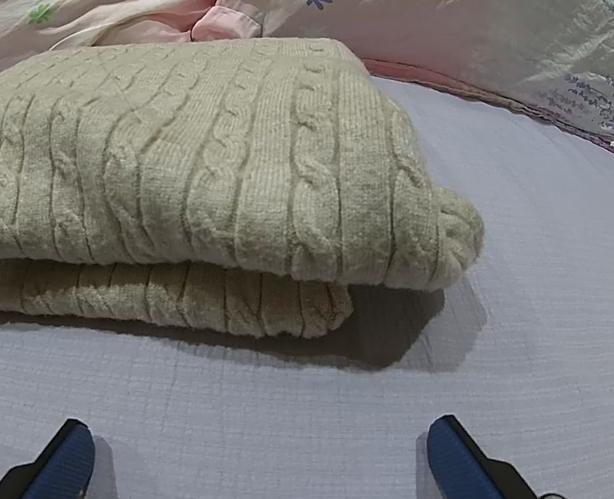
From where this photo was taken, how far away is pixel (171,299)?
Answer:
about 0.13 m
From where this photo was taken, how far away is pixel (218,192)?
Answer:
about 0.11 m
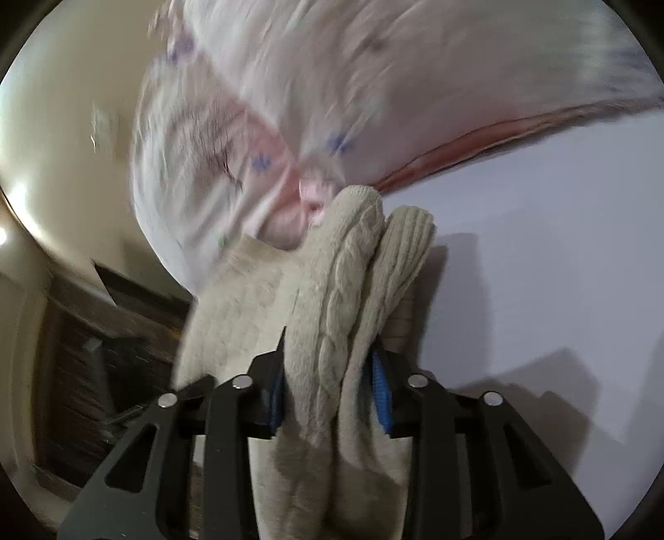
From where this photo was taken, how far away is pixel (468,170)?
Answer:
about 0.17 m
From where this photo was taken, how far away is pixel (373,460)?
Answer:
about 0.08 m
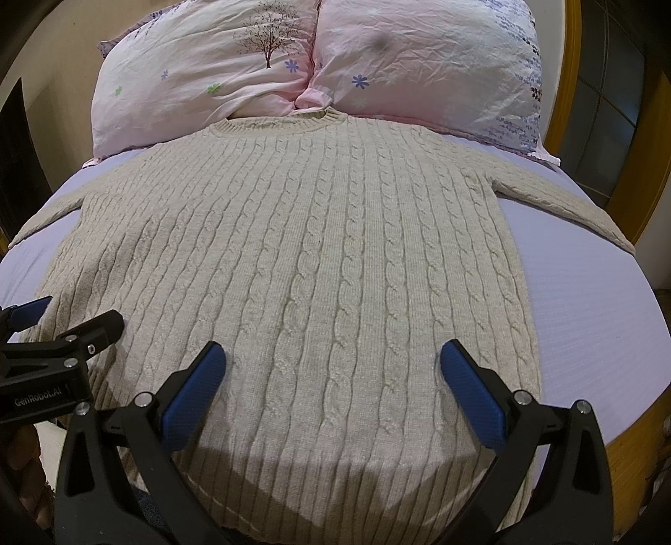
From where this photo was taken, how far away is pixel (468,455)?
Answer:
about 0.07 m
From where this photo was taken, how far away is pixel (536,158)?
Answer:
about 0.33 m
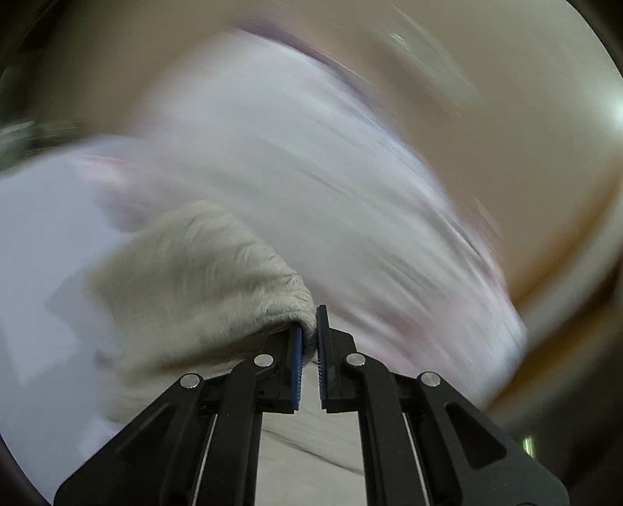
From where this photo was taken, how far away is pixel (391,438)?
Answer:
about 0.04 m
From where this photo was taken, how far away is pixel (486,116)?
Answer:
about 0.34 m
